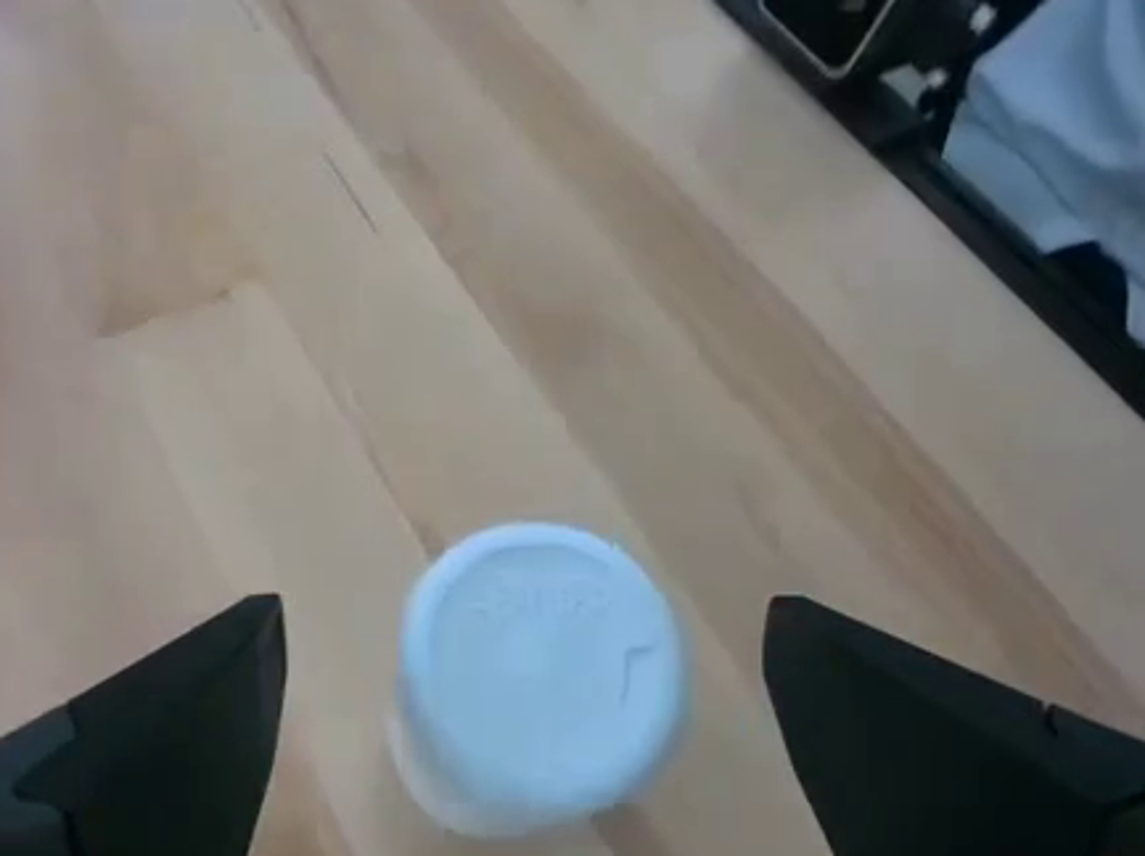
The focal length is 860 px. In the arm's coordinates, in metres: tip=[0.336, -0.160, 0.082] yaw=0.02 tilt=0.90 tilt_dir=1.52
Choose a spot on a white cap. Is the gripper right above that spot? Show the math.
White cap: pixel (540, 698)
Spot straight below the gripper: (523, 650)
Offset right in the picture ≈ 0.002 m
Offset up in the picture ≈ -0.007 m
Picture right, in the arm's axes = (cos(yaw), sin(yaw)) = (cos(0.02), sin(0.02)) = (1.000, 0.020)
Picture up, in the arm's axes = (-sin(yaw), cos(yaw)) = (-0.020, 1.000)
Move = offset right × picture right + offset up × picture up = 0.002 × (1.000, 0.020) + (-0.007) × (-0.020, 1.000) = (0.002, -0.007) m
New position = tip + move = (0.336, -0.160) + (0.002, -0.007) = (0.338, -0.167) m
Distance to move = √(0.002² + (-0.007)²) = 0.007 m
Lined up (within 0.02 m)? 0.007 < 0.02, so yes
